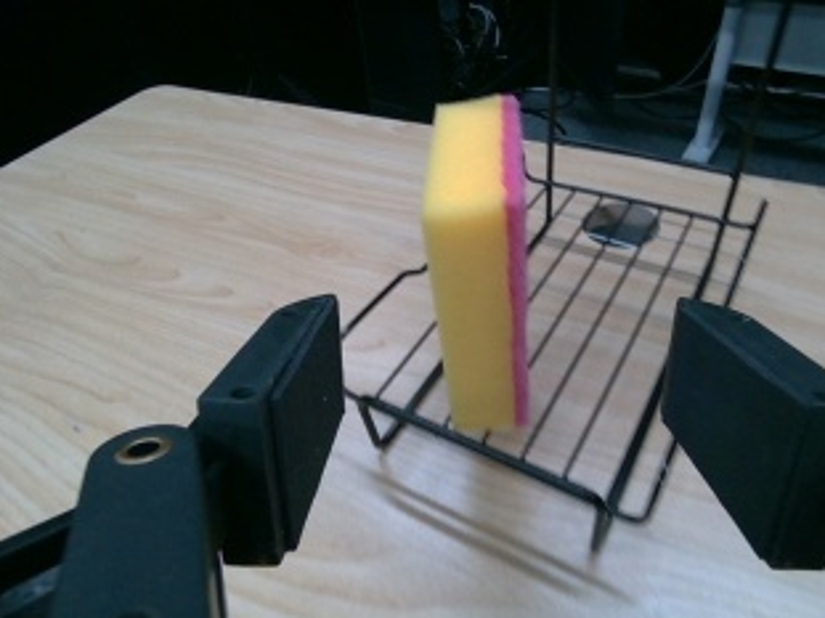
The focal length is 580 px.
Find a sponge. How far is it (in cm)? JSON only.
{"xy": [473, 218], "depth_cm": 16.1}
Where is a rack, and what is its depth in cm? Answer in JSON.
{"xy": [630, 253], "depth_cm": 35.5}
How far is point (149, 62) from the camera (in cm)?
122.0
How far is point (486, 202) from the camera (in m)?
0.159
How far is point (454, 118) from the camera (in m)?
0.196
